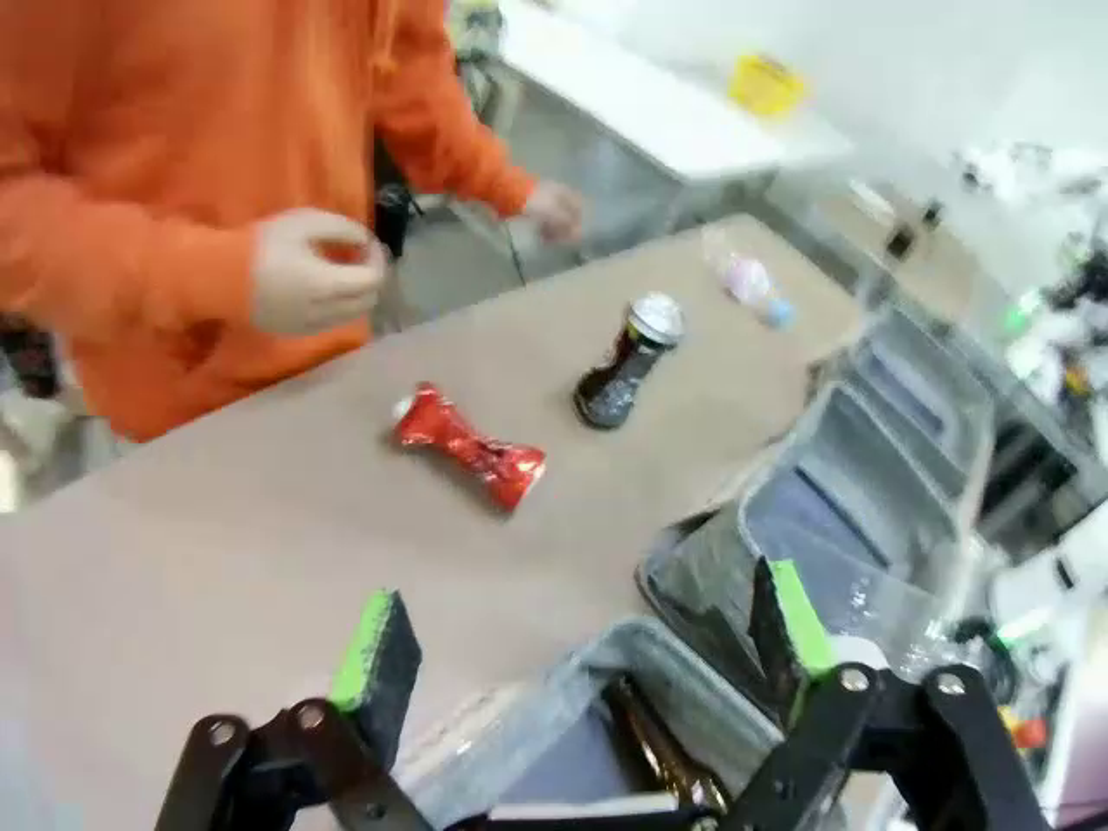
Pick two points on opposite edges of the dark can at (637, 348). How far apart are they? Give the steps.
Actual size ≈ 13.6 cm
Edge pixels: (588, 424), (671, 298)
Size in the image = √((671 - 588)² + (424 - 298)²) = 151 px
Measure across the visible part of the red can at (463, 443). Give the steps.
Actual size ≈ 11.8 cm
Edge pixels: (401, 403), (530, 486)
Size in the image = √((530 - 401)² + (486 - 403)²) = 153 px
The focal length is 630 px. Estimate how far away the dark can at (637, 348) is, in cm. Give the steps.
Depth = focal length · actual size / size in the image = 630 · 13.6 / 151 = 56.7 cm
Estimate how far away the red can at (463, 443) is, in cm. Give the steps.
Depth = focal length · actual size / size in the image = 630 · 11.8 / 153 = 48.6 cm
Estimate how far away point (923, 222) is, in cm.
212.2
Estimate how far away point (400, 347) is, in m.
0.566
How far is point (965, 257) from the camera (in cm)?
209.0
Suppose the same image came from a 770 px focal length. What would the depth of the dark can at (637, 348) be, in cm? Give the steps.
Depth = focal length · actual size / size in the image = 770 · 13.6 / 151 = 69.4 cm
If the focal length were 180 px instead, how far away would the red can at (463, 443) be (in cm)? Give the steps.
Depth = focal length · actual size / size in the image = 180 · 11.8 / 153 = 13.9 cm
